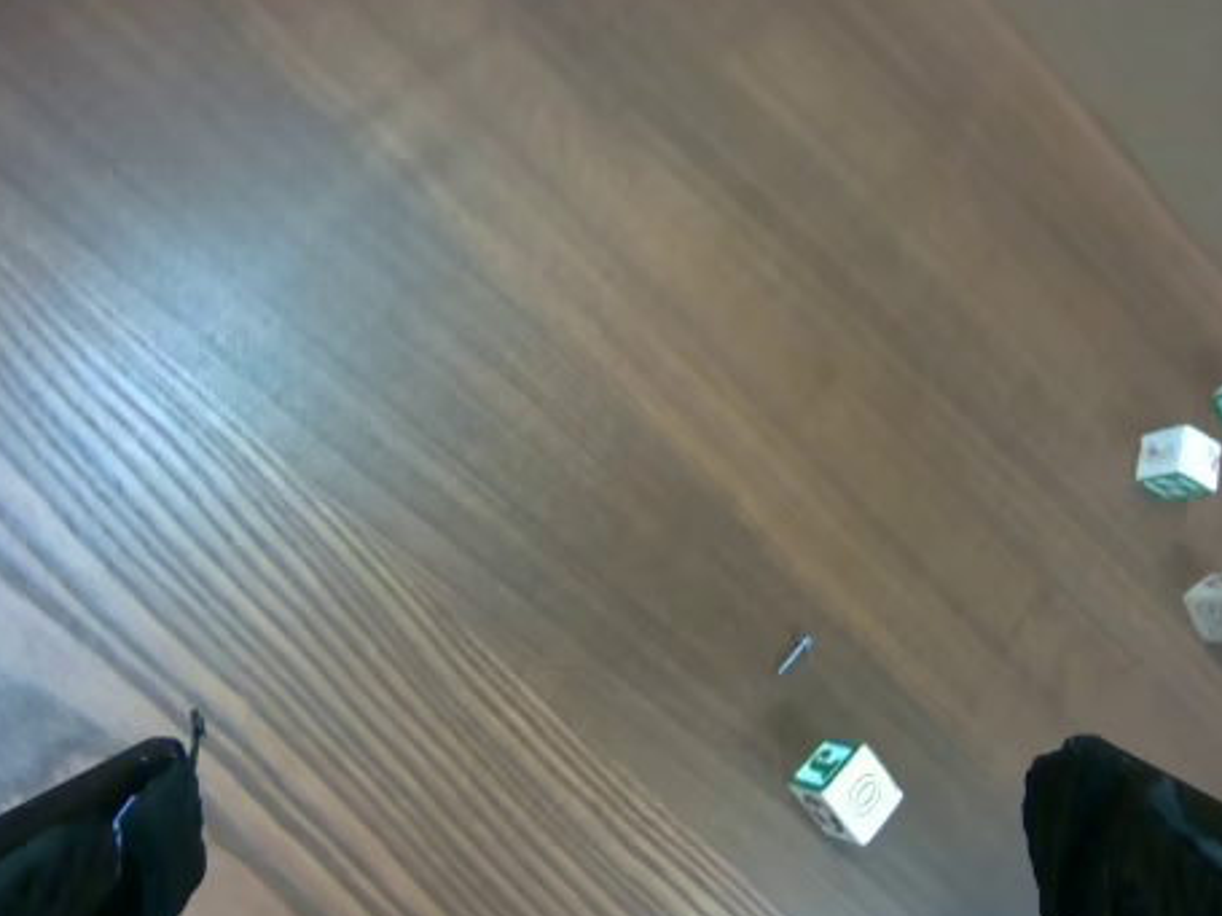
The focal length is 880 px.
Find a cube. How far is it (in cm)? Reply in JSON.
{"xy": [847, 791], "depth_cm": 36.4}
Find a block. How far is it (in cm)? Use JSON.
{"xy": [1180, 452], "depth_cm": 48.5}
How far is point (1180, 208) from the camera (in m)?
0.564
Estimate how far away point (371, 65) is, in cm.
38.0
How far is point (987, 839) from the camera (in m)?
0.420
